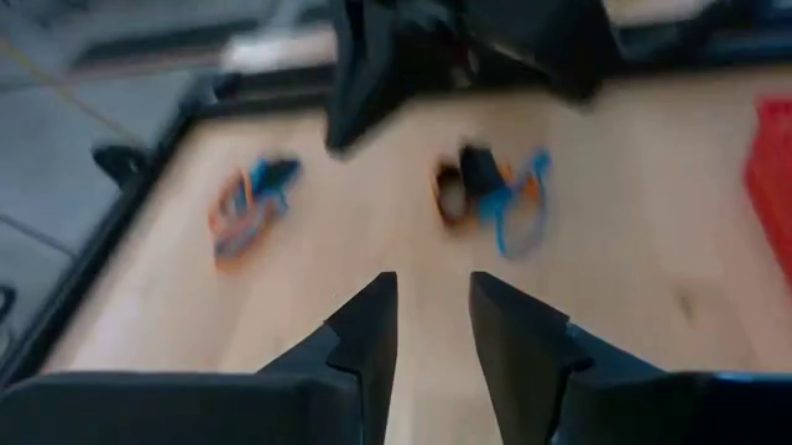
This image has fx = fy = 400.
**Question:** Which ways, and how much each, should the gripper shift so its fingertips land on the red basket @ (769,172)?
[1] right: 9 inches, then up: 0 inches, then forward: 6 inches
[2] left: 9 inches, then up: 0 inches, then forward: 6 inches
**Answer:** 1

